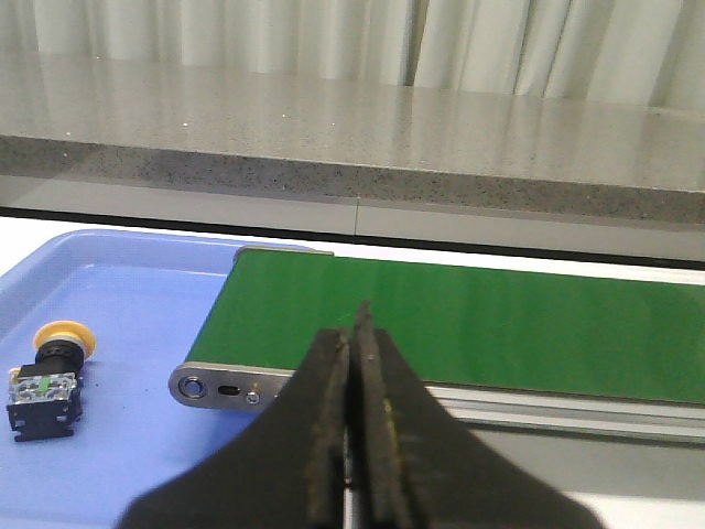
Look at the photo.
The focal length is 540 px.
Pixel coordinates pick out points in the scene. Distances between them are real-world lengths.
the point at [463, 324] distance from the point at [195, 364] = 0.172 meters
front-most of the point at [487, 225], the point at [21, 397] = The point at [21, 397]
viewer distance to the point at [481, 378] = 0.309 meters
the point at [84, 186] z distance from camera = 0.606 meters
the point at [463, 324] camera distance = 0.359 meters
